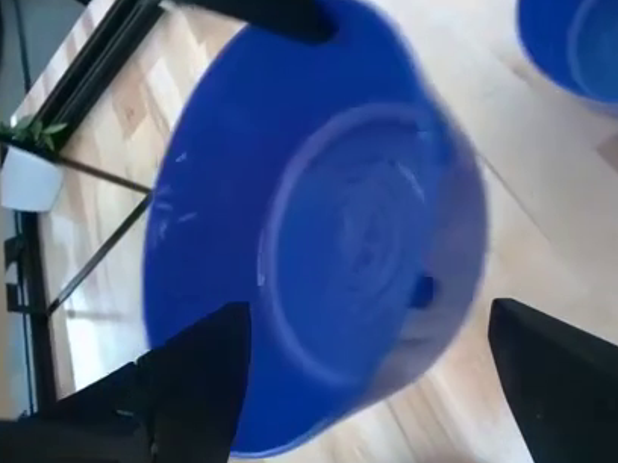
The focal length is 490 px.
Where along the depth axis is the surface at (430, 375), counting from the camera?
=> 26.2 centimeters
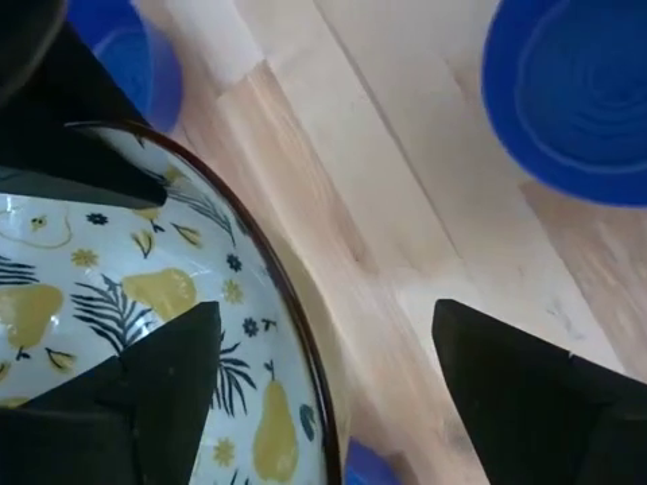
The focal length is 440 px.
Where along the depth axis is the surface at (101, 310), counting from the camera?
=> 16.6 centimeters
